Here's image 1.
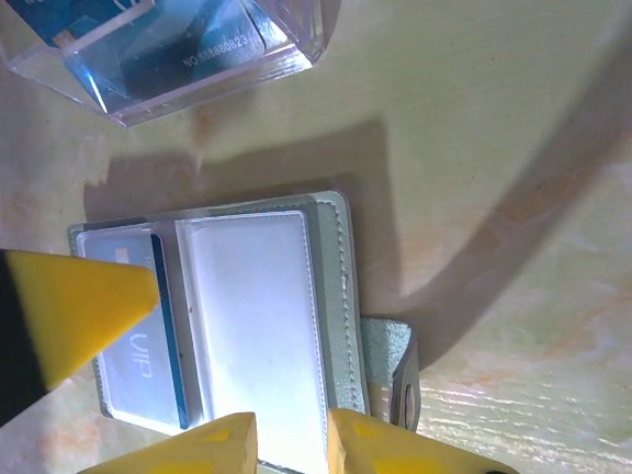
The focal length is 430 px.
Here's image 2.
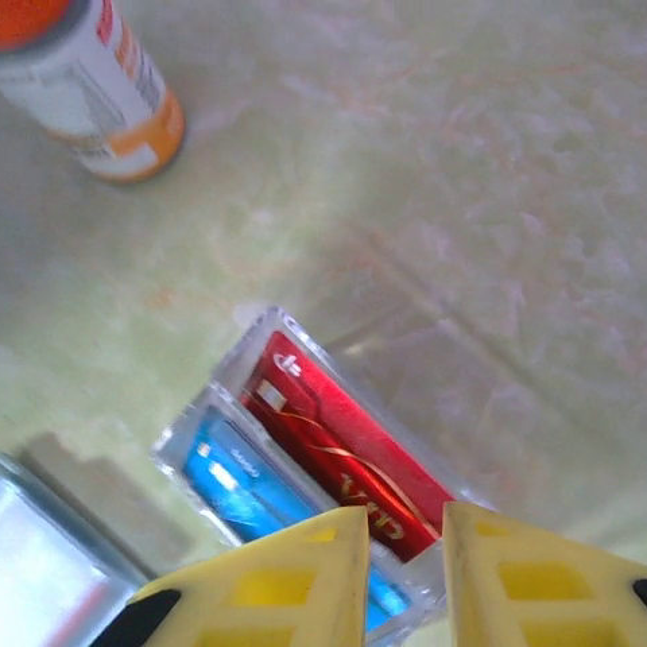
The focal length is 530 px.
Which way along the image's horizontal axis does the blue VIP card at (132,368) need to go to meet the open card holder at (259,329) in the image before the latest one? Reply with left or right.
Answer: right
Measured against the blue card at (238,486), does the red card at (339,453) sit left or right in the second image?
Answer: right
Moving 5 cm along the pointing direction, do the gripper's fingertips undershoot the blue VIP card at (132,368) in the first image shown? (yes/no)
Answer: yes
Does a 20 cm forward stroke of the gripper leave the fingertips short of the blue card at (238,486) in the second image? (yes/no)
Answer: no
